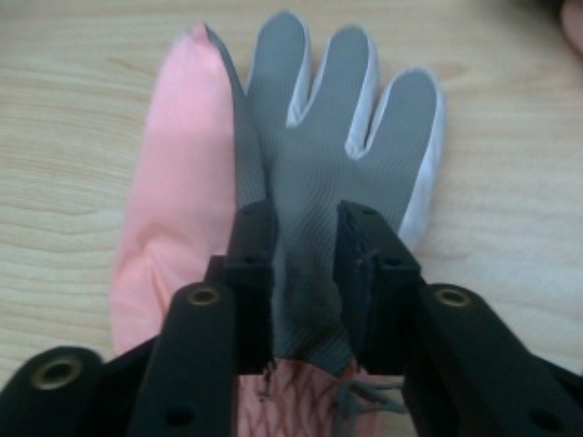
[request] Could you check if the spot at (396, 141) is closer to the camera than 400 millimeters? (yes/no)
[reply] yes
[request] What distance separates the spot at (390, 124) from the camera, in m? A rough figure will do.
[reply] ~0.15 meters
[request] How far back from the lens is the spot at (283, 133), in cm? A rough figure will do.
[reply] ~15 centimeters
